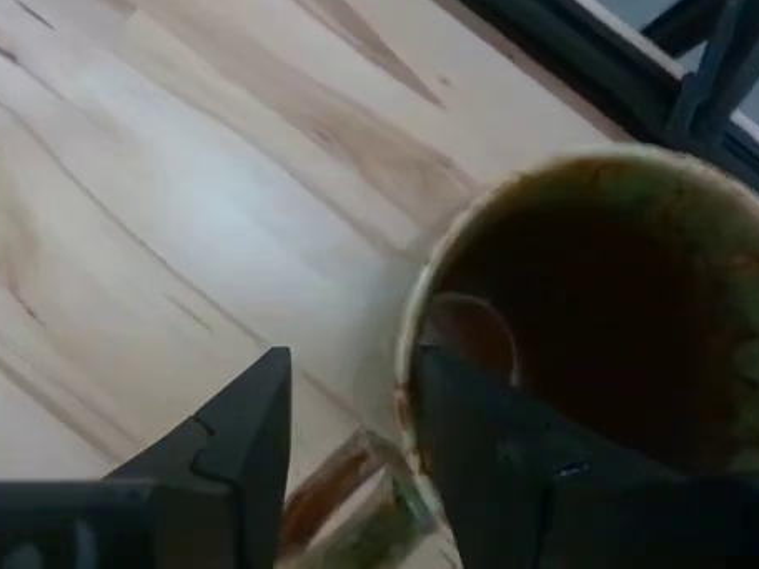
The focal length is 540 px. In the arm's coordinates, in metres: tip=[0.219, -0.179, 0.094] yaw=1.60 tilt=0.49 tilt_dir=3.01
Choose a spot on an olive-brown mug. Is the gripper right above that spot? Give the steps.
Olive-brown mug: pixel (608, 295)
Going straight down, the gripper lands at: (304, 351)
Error right in the picture ≈ 0.090 m
Error up in the picture ≈ 0.018 m
Picture right, in the arm's axes = (cos(yaw), sin(yaw)) = (cos(1.60), sin(1.60)) = (-0.029, 1.000)
Picture up, in the arm's axes = (-sin(yaw), cos(yaw)) = (-1.000, -0.029)
Move = error right * picture right + error up * picture up = 0.090 * (-0.029, 1.000) + 0.018 * (-1.000, -0.029) = (-0.021, 0.089) m
New position = tip + move = (0.219, -0.179) + (-0.021, 0.089) = (0.198, -0.090) m
Length of the move = sqrt((-0.021)^2 + 0.089^2) = 0.091 m
Lined up (within 0.02 m)? 0.091 >= 0.02, so no
